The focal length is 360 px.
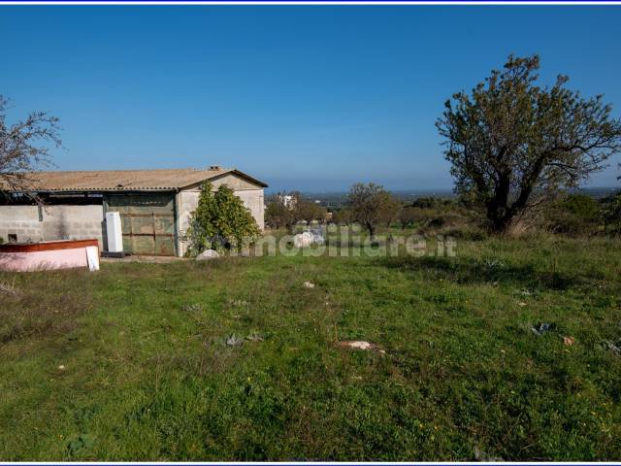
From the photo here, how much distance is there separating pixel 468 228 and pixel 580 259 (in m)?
6.61

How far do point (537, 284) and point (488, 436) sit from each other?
5958 millimetres

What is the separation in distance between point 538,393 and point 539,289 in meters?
4.63

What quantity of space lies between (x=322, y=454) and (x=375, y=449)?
1.59ft

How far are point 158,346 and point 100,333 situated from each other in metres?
1.20

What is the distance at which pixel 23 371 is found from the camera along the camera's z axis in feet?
15.1

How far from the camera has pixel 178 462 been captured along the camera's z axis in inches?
121

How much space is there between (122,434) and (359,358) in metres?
2.86

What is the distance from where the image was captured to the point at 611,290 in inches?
295

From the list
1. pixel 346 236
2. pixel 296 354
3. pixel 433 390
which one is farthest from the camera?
pixel 346 236

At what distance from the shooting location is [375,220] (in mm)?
24297

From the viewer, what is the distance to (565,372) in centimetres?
437

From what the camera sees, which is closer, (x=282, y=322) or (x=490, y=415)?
(x=490, y=415)

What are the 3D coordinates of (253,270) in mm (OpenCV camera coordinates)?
(-1697, 1117, 10766)

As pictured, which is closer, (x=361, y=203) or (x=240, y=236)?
(x=240, y=236)

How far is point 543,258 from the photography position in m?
10.3

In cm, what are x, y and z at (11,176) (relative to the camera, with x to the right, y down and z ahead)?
(-690, -131, 830)

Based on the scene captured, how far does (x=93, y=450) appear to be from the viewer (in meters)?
3.23

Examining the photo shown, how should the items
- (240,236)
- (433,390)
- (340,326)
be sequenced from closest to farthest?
(433,390)
(340,326)
(240,236)

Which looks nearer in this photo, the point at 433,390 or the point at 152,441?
the point at 152,441

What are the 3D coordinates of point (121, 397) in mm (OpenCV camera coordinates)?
(-2105, 1834, 4016)

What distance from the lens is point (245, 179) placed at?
18.7 meters

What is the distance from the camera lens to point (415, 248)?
44.9 feet
